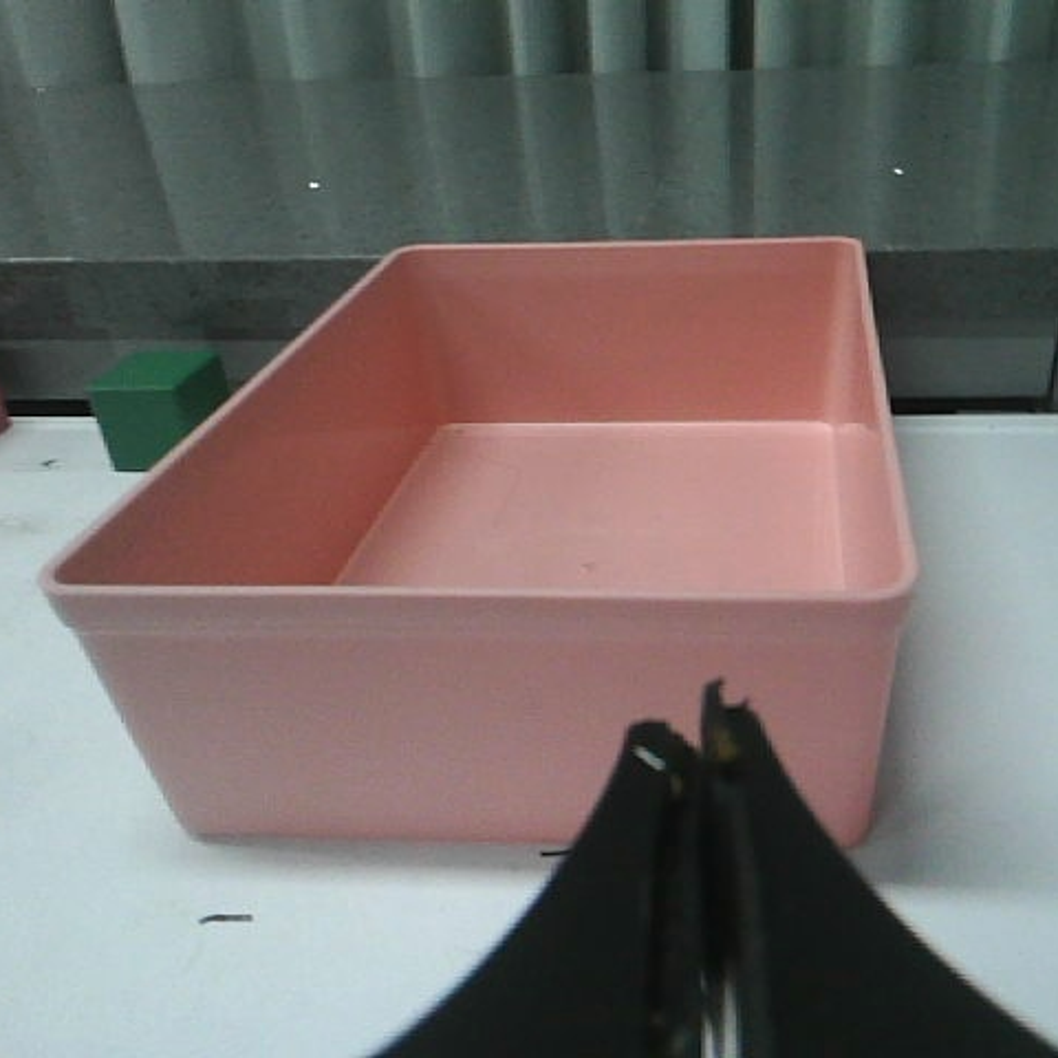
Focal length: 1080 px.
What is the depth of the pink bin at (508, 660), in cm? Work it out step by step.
Physical size: about 23.9 cm
Edges: (78, 542), (913, 542)
Size in pixels = 913 - 78 = 835 px
Depth = focal length * physical size / size in pixels = 1080 * 23.9 / 835 = 30.9 cm
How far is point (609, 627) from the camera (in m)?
0.29
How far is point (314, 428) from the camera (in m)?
0.46
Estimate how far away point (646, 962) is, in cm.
7.1
